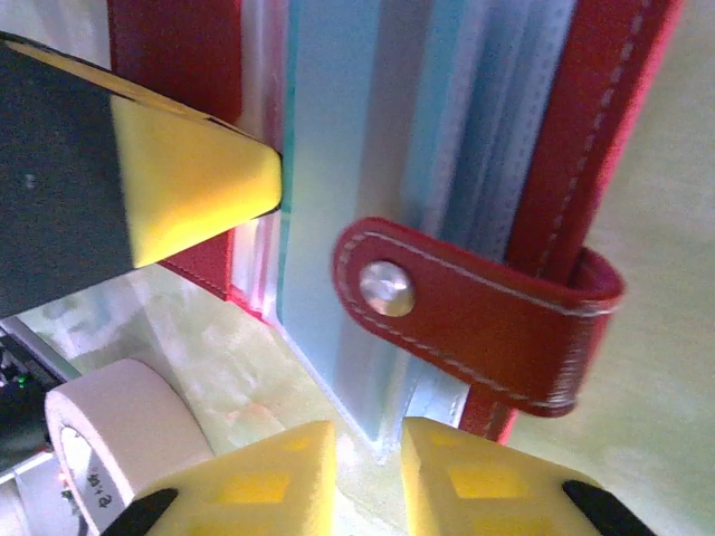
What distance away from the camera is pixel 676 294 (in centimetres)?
7.3

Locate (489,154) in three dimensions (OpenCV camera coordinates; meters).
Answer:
(0.021, -0.018, 0.070)

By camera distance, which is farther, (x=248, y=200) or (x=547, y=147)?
(x=248, y=200)

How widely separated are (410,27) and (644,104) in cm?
3.9

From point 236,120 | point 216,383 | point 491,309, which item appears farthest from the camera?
point 216,383

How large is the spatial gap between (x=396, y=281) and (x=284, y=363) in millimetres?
87

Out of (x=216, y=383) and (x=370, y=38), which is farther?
(x=216, y=383)

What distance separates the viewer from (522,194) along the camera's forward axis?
7.0 centimetres

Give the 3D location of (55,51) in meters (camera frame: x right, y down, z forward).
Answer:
(-0.077, -0.054, 0.108)

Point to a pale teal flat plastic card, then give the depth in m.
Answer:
[335,168], 0.094 m

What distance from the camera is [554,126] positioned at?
65 mm

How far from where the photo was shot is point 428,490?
2.45 inches

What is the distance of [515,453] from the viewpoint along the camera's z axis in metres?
0.072

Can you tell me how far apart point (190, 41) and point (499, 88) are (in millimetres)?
96

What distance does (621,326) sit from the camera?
8.0 centimetres

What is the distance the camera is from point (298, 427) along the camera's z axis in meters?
0.085

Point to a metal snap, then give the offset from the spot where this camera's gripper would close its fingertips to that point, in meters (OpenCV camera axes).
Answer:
[387,289], offset (0.003, -0.033, -0.018)

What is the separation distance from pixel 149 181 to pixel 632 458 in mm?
112

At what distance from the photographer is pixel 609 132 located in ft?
0.202
